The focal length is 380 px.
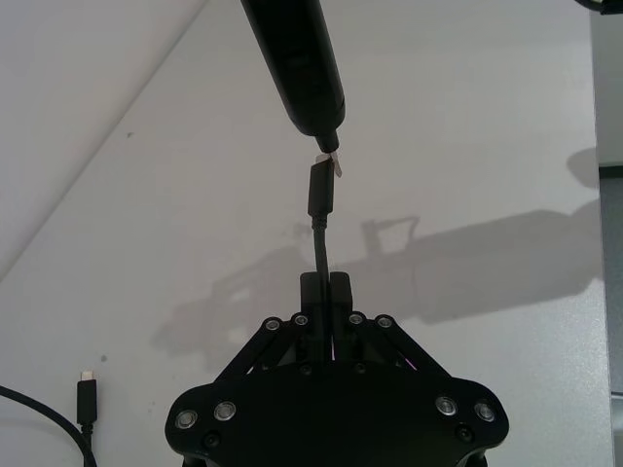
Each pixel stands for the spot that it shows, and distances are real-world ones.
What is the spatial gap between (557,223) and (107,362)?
38.9 cm

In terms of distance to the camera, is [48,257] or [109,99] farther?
[109,99]

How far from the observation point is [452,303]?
290 millimetres

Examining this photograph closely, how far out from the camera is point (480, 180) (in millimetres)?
347

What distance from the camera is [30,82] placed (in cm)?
43.6

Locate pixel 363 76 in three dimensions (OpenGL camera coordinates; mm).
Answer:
(65, 196, -470)

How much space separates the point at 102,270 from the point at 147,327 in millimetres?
93

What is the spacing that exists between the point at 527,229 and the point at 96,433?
0.37m

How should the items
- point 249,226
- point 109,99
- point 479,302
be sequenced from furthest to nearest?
point 109,99
point 249,226
point 479,302

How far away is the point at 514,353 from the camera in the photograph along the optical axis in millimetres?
262

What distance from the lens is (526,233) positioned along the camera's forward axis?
0.31m

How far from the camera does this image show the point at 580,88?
0.39 metres

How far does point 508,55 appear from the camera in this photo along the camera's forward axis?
1.447 ft

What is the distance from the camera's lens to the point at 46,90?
455 mm

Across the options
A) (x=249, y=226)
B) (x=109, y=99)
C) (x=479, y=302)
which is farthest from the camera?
(x=109, y=99)

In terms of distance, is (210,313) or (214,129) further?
(214,129)

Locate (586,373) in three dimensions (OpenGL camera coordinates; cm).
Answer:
(18.1, -9.1, -24.9)

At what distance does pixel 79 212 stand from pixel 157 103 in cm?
21.2

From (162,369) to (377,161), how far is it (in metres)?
0.27

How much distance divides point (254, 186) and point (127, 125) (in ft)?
0.79

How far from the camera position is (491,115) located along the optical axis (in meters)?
0.39

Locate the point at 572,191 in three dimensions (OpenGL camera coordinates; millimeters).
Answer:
(225, 38, -326)

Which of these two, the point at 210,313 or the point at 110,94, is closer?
the point at 210,313
